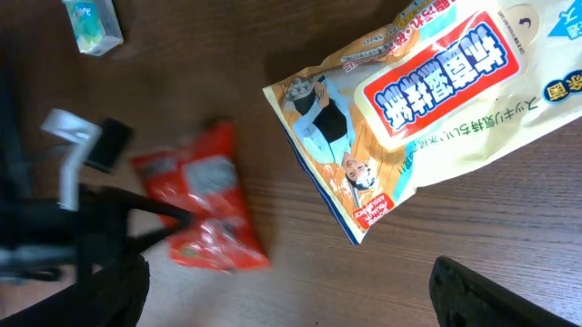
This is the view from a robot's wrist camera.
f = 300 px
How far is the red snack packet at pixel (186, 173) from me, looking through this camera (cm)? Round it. 29 cm
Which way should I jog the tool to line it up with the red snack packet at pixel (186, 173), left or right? Left
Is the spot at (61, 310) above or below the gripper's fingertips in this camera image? Below
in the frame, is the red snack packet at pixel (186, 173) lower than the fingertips No
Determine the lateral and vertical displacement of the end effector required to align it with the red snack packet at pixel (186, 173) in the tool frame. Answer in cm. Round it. 10 cm to the left / 6 cm down
